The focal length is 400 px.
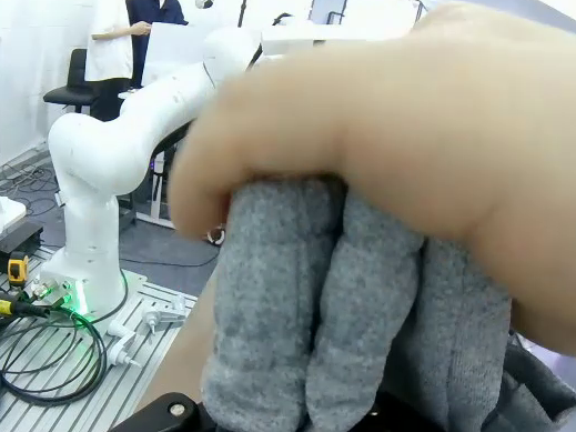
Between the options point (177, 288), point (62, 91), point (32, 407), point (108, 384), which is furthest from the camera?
point (62, 91)

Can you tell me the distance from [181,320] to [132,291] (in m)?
0.14

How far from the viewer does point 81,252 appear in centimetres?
69.9

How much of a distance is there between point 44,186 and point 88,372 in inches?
98.12

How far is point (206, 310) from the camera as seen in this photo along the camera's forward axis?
649 mm

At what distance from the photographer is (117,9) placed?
230.5 centimetres

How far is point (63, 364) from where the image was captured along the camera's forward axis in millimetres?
624

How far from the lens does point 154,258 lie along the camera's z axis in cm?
216.9

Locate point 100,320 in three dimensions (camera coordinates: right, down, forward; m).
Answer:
(-0.381, 0.210, 0.737)

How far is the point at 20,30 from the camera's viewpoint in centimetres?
226.6

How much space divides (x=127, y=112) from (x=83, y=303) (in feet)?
1.27

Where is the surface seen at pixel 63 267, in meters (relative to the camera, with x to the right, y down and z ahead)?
(-0.454, 0.100, 0.723)

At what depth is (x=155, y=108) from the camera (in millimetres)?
638

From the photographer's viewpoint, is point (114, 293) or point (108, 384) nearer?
point (108, 384)

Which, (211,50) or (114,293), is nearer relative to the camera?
(211,50)

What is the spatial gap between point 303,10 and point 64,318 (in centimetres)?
367.9

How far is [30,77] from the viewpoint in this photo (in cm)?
256.9

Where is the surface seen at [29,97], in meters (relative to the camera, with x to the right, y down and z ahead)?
(-2.032, -0.962, 2.623)

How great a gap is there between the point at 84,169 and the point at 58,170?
8.9cm

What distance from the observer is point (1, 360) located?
582 millimetres

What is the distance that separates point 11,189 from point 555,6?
5.07 m

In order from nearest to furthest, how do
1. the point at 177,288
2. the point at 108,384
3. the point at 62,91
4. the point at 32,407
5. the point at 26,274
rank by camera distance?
1. the point at 32,407
2. the point at 108,384
3. the point at 26,274
4. the point at 177,288
5. the point at 62,91

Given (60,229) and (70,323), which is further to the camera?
(60,229)
